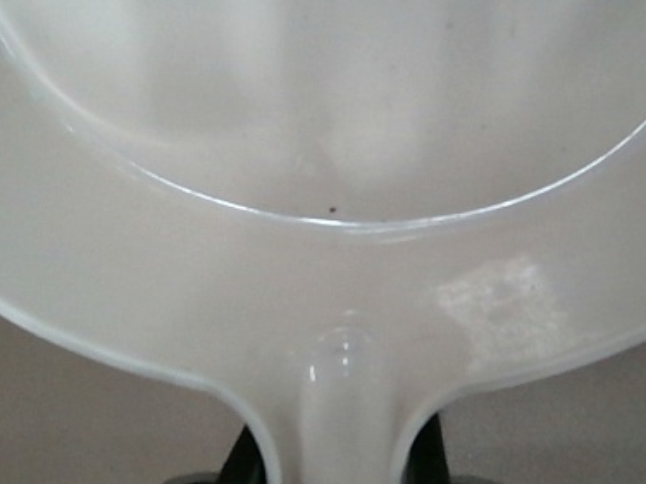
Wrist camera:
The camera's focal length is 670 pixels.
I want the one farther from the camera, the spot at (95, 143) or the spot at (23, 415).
spot at (23, 415)
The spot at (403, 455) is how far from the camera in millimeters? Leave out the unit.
133
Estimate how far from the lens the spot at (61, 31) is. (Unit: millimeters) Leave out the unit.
172
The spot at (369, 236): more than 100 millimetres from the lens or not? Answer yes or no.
Yes
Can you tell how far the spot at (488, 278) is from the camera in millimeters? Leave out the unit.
158
